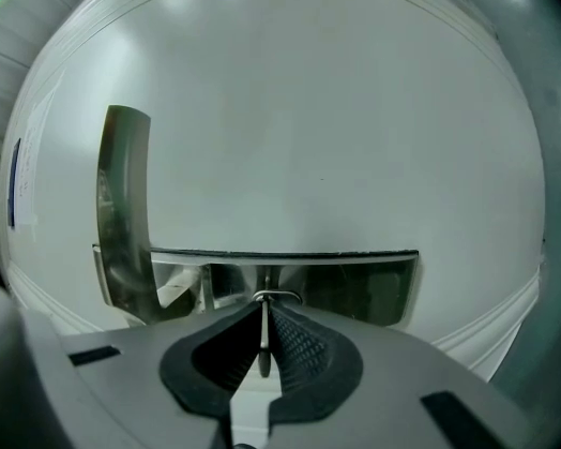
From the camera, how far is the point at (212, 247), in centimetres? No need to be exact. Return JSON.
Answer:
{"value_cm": 12}
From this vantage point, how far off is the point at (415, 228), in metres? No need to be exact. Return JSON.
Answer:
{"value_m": 0.12}
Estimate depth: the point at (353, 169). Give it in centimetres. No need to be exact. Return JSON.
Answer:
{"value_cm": 12}
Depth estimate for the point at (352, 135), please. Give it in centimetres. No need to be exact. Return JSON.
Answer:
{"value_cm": 11}
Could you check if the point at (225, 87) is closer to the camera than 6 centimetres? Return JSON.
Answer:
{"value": false}
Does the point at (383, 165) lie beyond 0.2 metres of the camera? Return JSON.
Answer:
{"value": false}
